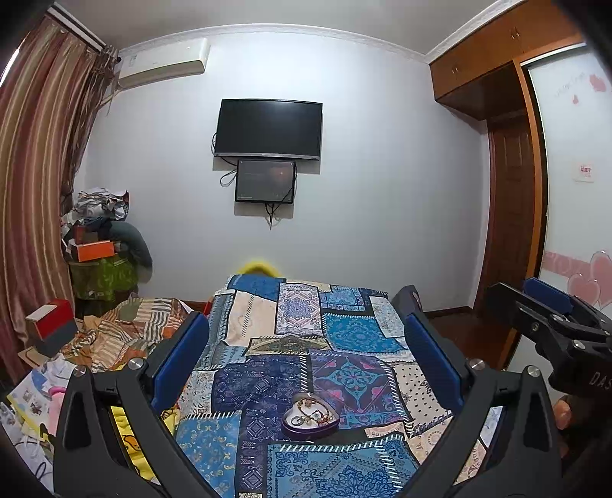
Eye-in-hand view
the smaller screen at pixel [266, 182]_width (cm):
38.2
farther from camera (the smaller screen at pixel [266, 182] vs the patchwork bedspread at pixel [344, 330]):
smaller screen
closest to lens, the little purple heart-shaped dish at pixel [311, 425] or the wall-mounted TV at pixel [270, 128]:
little purple heart-shaped dish
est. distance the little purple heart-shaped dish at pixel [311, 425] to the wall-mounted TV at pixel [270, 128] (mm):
1592
